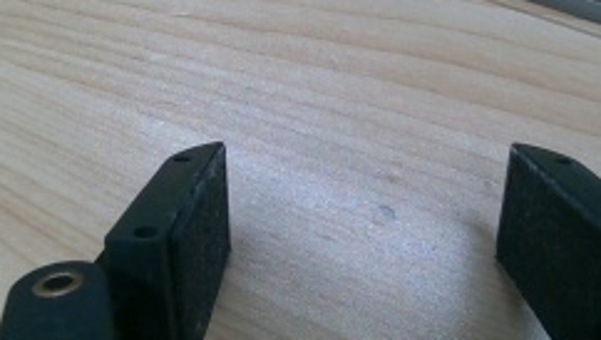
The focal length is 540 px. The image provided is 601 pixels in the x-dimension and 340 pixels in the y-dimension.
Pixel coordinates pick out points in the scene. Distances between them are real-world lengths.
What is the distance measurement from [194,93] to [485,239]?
0.07 meters

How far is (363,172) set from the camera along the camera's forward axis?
11.5 centimetres

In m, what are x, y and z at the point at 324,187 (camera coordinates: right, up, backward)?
(0.005, -0.004, -0.114)

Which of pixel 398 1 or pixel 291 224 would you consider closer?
pixel 291 224

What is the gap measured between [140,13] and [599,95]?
11.5cm

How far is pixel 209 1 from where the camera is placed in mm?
142

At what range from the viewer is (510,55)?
0.13 meters

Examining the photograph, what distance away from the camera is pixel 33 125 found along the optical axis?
12.4 centimetres

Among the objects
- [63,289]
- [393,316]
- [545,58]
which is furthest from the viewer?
[545,58]

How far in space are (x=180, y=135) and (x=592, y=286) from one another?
8.7 centimetres

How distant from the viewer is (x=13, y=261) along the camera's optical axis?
0.11 metres

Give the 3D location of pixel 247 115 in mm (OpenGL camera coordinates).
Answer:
(-12, 12, -124)

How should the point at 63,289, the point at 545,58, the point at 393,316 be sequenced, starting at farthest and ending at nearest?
the point at 545,58, the point at 393,316, the point at 63,289

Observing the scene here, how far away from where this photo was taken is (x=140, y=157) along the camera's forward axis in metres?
0.12

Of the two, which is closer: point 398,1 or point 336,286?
point 336,286

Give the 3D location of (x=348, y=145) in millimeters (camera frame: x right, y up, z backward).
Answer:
(11, 5, -119)

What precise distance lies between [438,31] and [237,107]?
5.4 cm

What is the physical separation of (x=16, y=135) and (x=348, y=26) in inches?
3.23

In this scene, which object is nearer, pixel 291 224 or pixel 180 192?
pixel 180 192

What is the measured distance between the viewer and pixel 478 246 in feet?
0.35

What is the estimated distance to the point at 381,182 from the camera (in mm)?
114

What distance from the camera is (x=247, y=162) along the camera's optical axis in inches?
4.63
